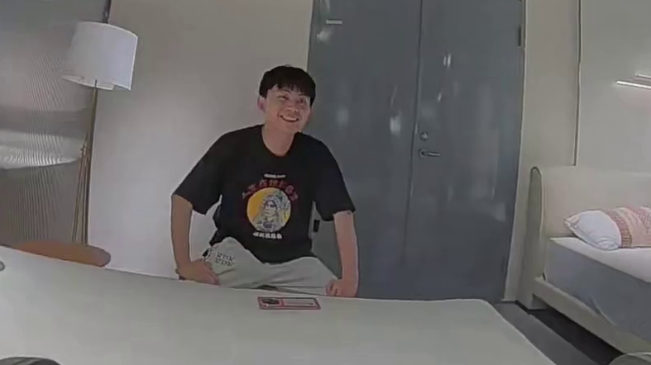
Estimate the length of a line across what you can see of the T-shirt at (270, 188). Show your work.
True span ≈ 50.7 cm
Endpoints: (223, 238), (318, 140)
Span in the image = √((318 − 223)² + (238 − 140)²) = 136 px
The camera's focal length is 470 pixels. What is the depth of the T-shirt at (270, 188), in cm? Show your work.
Distance = focal length × true span / span in the image = 470 × 50.7 / 136 = 175.2 cm
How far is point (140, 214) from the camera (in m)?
2.75
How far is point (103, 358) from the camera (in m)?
0.74
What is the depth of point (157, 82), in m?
2.82
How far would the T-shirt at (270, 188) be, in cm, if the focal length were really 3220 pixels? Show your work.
Distance = focal length × true span / span in the image = 3220 × 50.7 / 136 = 1200.4 cm
